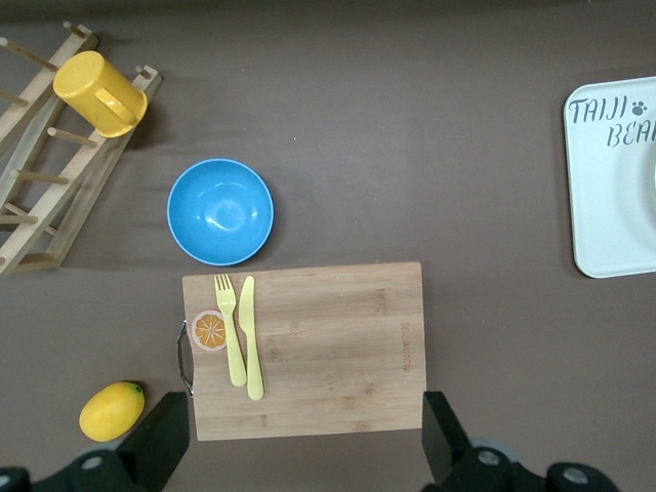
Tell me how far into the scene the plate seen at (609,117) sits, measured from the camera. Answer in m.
0.542 m.
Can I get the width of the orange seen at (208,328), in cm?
4.6 cm.
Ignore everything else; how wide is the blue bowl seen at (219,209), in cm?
13.3 cm.
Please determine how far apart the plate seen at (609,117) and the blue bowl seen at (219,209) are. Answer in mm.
549 mm.
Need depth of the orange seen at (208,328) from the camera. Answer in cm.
54.7 cm.
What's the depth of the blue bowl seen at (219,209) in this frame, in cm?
53.9 cm.
